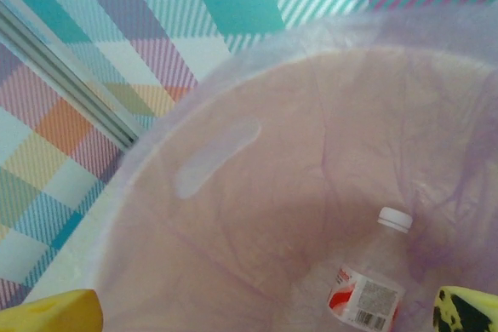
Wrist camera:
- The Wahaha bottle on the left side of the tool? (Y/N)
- N.
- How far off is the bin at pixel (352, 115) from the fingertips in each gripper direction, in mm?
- Right: 67 mm / up: 5 mm / forward: 180 mm.
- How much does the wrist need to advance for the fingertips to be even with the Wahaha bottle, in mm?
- 173 mm.
